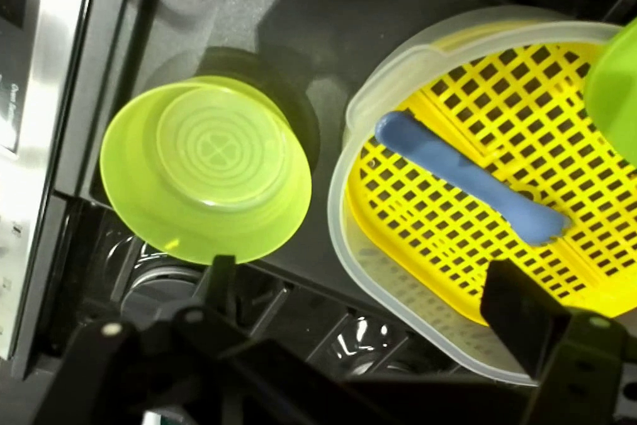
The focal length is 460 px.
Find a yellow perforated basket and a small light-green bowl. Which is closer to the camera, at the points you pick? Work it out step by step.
Yellow perforated basket: at (529, 82), depth: about 24.0 cm
Small light-green bowl: at (214, 164), depth: about 30.6 cm
Comparison: 24.0 < 30.6
Answer: yellow perforated basket
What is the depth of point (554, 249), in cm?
30.0
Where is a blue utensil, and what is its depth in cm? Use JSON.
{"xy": [469, 179], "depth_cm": 23.7}
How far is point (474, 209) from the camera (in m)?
0.289
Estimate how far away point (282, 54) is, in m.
0.262
